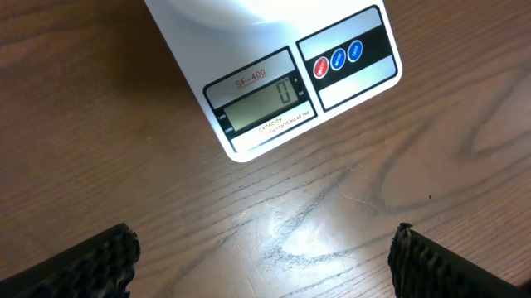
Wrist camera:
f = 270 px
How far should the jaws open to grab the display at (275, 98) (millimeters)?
18mm

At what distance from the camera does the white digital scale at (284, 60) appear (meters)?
0.189m

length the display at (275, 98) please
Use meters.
0.051m

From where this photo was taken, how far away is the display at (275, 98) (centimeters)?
19.4cm

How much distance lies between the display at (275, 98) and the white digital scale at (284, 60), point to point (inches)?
1.0in

